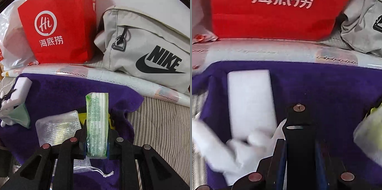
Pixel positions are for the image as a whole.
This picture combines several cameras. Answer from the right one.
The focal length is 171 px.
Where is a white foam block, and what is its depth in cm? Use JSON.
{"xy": [250, 99], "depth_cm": 18.2}
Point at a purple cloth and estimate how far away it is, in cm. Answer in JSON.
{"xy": [330, 86], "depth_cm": 27.3}
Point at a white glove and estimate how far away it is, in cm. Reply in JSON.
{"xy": [219, 146], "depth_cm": 13.7}
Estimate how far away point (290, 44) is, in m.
0.261
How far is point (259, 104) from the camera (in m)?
0.183
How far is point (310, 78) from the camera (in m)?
0.258
